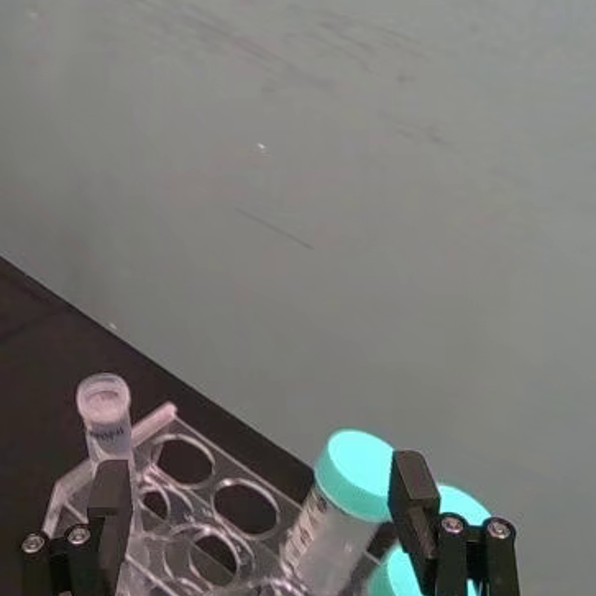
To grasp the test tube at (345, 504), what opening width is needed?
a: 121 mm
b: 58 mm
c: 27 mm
c: 27 mm
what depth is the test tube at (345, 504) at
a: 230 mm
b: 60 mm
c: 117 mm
a: 230 mm
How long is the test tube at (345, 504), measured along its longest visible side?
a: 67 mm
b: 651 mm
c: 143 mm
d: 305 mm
a: 67 mm
